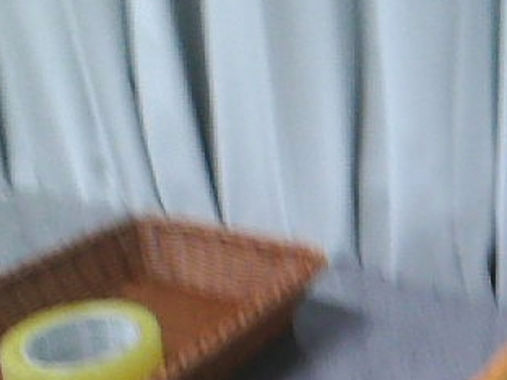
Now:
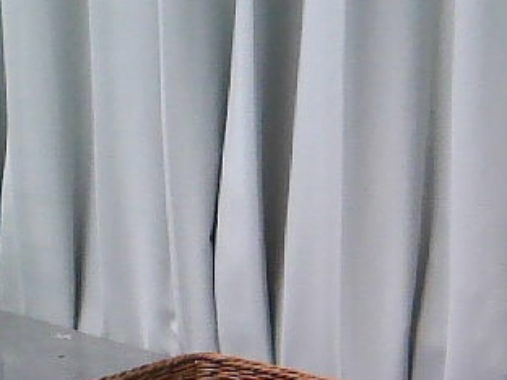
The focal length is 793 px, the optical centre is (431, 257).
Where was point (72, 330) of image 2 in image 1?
[4, 185]
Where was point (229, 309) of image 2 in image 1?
[166, 163]
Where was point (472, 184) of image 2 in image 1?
[406, 28]
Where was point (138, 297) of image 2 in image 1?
[68, 152]
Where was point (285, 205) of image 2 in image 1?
[209, 50]
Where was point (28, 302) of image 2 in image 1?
out of view
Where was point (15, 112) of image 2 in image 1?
out of view
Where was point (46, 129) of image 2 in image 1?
out of view
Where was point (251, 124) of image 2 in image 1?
out of view
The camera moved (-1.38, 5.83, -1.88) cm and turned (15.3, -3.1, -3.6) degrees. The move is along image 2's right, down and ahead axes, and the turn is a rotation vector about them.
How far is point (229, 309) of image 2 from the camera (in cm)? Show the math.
In image 1: (166, 163)
Lens distortion: small
Corrected for the turn = (166, 163) rotated by (-15.3, 3.1, 3.6) degrees = (212, 361)
Shift in y = 361 - 309 = 52 px
Pixels from centre = 361 - 257 = 104 px
Depth = (focal length * move down - pixels from centre * move ahead) / shift = (793 * 5.83 - 104 * (-1.88)) / 52 = (4623.19 - (-195.52)) / 52 = 4818.71 / 52 = 92.7 cm
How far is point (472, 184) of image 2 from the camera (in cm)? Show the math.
In image 1: (406, 28)
Lens distortion: small
Corrected for the turn = (406, 28) rotated by (-15.3, 3.1, 3.6) degrees = (457, 246)
Shift in y = 246 - 184 = 62 px
Pixels from centre = 246 - 257 = -11 px
Depth = (focal length * move down - pixels from centre * move ahead) / shift = (793 * 5.83 - (-11) * (-1.88)) / 62 = (4623.19 - 20.68) / 62 = 4602.51 / 62 = 74.2 cm
